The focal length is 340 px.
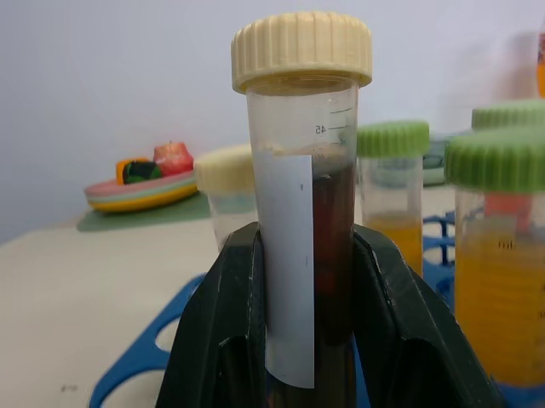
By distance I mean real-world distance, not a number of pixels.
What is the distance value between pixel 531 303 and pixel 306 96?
3.62 inches

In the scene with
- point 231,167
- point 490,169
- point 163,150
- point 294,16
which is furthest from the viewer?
point 163,150

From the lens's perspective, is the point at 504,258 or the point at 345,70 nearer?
the point at 345,70

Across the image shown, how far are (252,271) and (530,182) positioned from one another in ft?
0.25

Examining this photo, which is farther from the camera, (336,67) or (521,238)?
(521,238)

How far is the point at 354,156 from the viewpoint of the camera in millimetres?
81

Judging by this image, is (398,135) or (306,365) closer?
(306,365)

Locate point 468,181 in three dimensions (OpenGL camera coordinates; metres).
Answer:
(0.058, 0.007, -0.101)

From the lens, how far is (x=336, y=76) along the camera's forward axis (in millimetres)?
72

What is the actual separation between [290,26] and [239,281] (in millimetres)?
51

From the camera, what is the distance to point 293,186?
7.5 cm

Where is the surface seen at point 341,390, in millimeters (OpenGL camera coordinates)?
(17, -47, -85)

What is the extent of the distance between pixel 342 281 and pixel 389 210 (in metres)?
0.09

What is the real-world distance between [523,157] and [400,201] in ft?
0.21

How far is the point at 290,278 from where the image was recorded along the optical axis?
78 millimetres

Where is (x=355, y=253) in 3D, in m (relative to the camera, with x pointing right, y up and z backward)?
(0.020, -0.011, -0.081)

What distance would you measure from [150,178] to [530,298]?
1.591ft

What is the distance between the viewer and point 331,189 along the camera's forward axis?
7.6 cm

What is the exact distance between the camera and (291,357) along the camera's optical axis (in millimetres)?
82

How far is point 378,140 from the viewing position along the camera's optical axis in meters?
0.15

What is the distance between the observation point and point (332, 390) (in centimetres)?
8.4

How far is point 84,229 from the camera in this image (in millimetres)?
462

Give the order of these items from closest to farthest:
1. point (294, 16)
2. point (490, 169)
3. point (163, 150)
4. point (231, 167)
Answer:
point (294, 16), point (490, 169), point (231, 167), point (163, 150)
